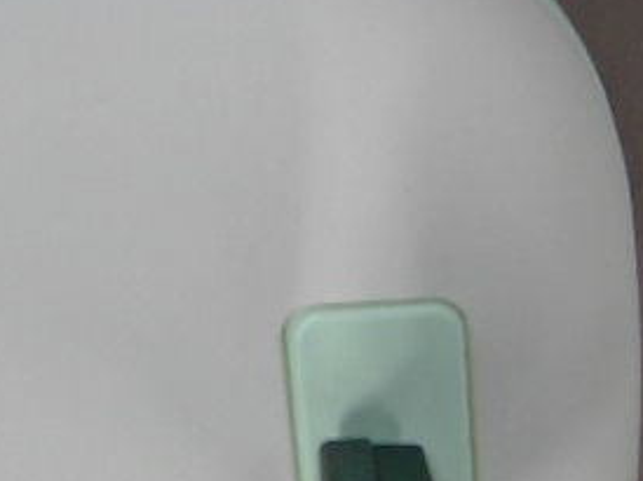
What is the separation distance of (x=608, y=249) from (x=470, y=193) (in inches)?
0.97

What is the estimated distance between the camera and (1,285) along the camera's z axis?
6.10 inches

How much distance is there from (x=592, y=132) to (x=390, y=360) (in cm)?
4.4

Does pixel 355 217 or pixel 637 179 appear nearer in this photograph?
pixel 355 217

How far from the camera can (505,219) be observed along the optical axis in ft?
0.495

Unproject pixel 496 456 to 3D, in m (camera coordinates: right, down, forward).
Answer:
(0.025, 0.031, 0.162)

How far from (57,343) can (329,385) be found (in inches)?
1.55

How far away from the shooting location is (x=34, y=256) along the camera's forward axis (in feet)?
0.502

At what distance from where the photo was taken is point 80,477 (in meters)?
0.166

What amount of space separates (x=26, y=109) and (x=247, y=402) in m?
0.052

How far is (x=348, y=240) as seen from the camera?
150 mm

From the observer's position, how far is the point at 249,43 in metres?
0.143

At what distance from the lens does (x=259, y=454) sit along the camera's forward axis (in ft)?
0.531

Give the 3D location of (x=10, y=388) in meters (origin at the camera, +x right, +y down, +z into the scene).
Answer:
(-0.045, 0.021, 0.161)

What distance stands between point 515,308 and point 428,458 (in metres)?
0.025

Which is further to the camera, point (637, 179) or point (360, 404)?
point (637, 179)

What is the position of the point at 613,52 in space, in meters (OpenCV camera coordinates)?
(0.086, -0.055, 0.317)

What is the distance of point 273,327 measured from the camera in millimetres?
154

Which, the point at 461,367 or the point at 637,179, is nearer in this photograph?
the point at 461,367

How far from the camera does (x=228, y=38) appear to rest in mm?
143

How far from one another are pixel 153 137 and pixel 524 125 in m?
0.051
